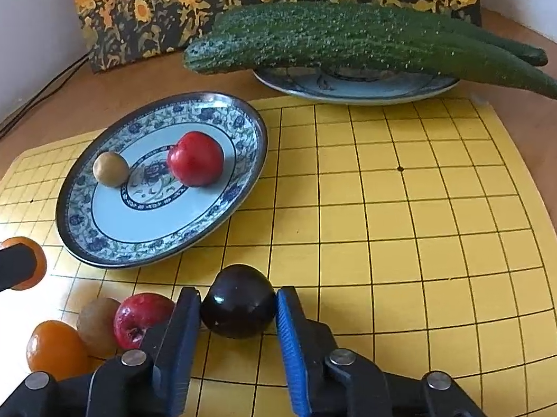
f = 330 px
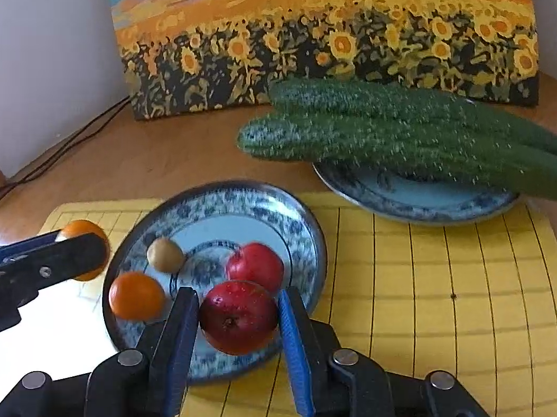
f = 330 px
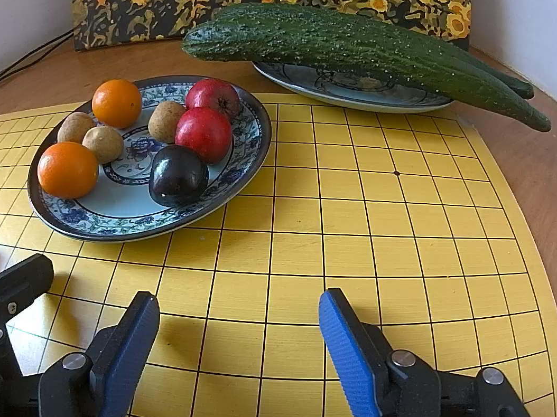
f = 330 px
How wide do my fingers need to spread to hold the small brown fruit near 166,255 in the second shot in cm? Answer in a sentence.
Side to side, the width of the small brown fruit near 166,255 in the second shot is about 2.5 centimetres.
